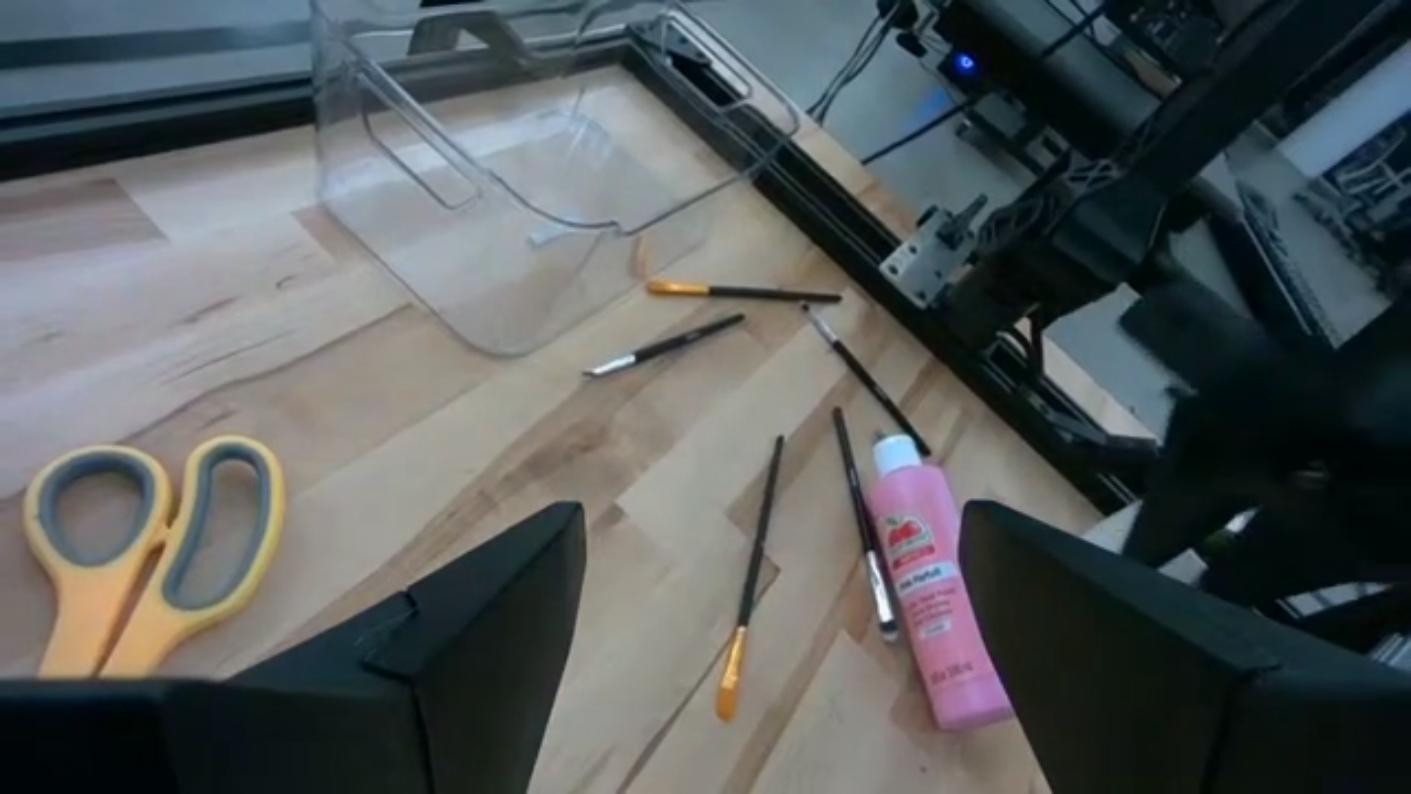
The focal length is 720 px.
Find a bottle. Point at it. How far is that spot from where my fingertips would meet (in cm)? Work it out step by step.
Where the fingertips would meet: pixel (777, 529), depth ~ 11.0 cm
Bottle: pixel (931, 585), depth ~ 37.5 cm
Forward = object depth - fingertip depth = 37.5 - 11.0 = 26.5 cm
Right of the fingertips ~ 10.6 cm
Down from the fingertips ~ 7.6 cm
Total distance = sqrt(forward**2 + right**2 + down**2) = sqrt(26.5**2 + 10.6**2 + 7.6**2) = 29.5 cm
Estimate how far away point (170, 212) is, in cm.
32.3
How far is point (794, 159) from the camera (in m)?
0.615
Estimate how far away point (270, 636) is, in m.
0.249
